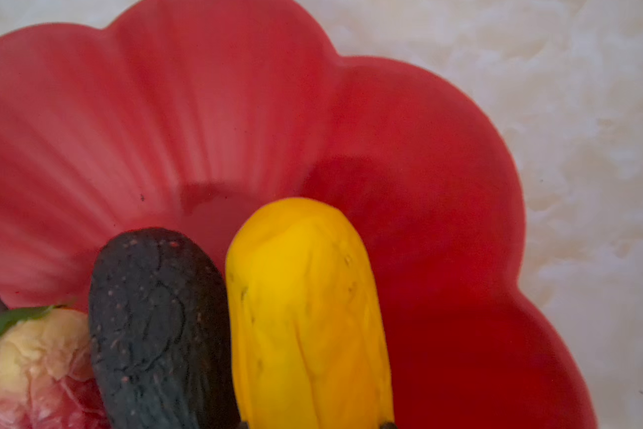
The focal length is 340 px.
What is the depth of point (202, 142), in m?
0.140
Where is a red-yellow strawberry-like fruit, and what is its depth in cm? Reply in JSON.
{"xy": [19, 383], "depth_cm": 10.4}
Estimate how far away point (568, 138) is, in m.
0.151
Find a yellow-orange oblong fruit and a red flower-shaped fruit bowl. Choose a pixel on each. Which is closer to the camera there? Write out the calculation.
Yellow-orange oblong fruit: pixel (304, 326), depth ≈ 7.7 cm
Red flower-shaped fruit bowl: pixel (201, 108), depth ≈ 13.2 cm
Depths: 7.7 < 13.2
Closer to the camera: yellow-orange oblong fruit
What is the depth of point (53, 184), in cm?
13.9
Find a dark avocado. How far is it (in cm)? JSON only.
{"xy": [153, 357], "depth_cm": 9.5}
